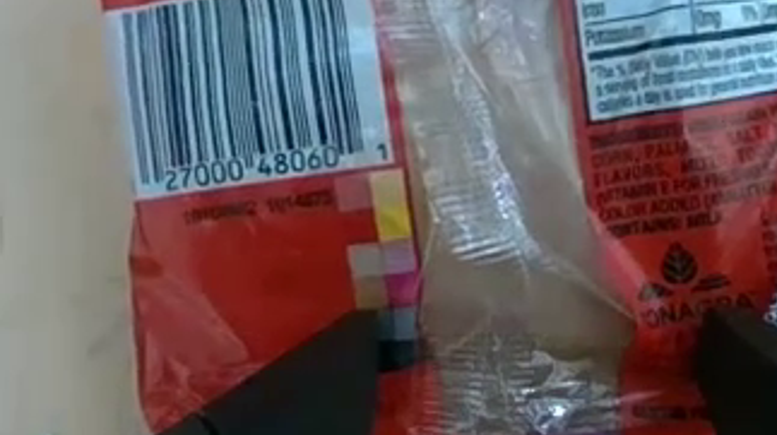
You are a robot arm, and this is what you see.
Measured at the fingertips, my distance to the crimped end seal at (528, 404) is 0.020 meters.
